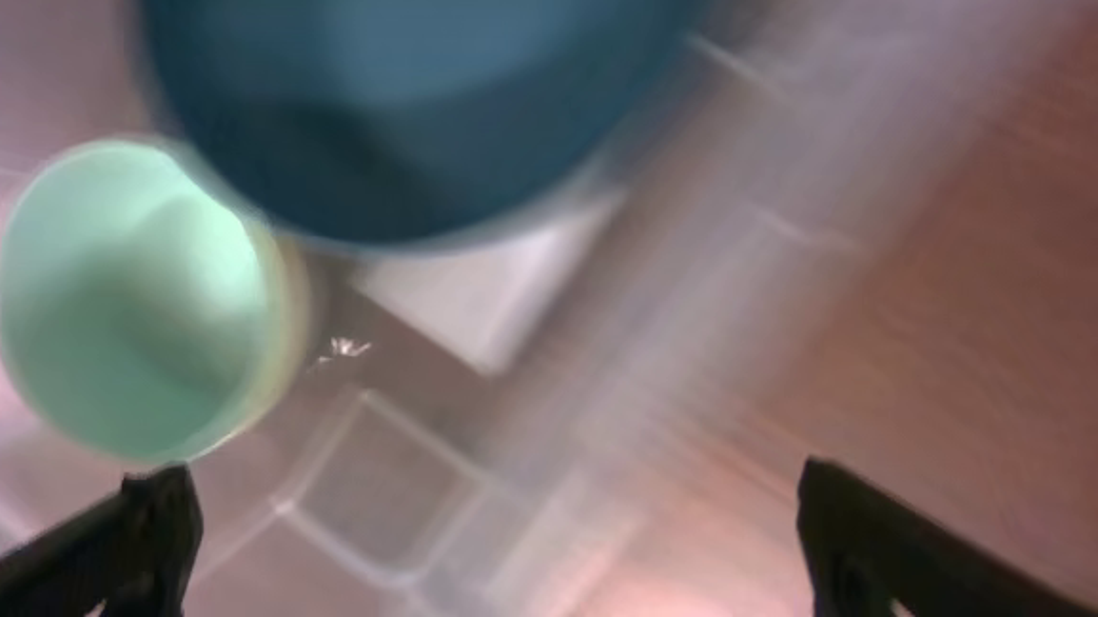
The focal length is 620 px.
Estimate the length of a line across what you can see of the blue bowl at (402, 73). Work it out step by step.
Physical size ~ 16.6 cm
Edges: (158, 89), (651, 89)
Apparent size = 651 - 158 = 493 px
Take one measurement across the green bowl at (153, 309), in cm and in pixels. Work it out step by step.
Physical size ~ 12.6 cm
Edges: (17, 203), (264, 412)
Apparent size = sqrt((264 - 17)**2 + (412 - 203)**2) = 324 px
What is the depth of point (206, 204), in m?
0.264
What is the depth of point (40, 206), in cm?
23.9
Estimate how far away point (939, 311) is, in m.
0.244
